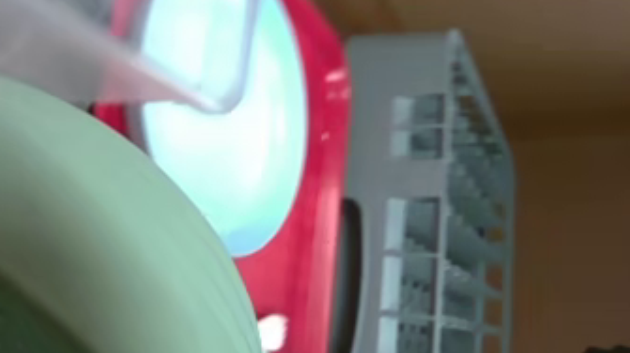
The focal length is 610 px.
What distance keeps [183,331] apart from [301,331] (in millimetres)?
437

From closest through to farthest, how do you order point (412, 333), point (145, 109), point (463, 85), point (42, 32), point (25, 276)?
point (25, 276)
point (42, 32)
point (145, 109)
point (412, 333)
point (463, 85)

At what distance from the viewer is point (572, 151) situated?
1087 mm

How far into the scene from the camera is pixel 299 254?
49.8 centimetres

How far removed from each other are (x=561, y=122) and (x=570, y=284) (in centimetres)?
26.9

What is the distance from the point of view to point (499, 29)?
78.5cm

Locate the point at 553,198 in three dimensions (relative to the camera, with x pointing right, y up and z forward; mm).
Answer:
(406, -38, 1083)

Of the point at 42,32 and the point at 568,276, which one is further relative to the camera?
the point at 568,276

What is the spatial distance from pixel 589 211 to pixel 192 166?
87.6 centimetres

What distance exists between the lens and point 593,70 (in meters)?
0.875

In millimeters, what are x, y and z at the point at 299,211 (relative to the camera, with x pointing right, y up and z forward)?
(-13, -29, 499)

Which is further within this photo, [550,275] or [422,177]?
[550,275]

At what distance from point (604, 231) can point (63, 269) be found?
109.1 cm

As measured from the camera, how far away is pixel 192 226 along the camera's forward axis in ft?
0.312

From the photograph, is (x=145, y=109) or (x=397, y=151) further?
(x=397, y=151)

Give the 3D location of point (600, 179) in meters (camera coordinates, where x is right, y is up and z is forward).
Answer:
(0.474, -0.006, 1.061)

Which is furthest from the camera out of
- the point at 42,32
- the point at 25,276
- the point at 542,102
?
the point at 542,102

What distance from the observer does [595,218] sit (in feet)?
3.438

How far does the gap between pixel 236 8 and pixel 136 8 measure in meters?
0.072

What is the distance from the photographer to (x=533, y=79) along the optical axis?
0.912 meters

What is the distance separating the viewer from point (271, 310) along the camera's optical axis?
1.480 feet

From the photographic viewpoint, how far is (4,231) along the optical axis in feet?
0.217

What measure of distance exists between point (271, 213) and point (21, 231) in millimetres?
351
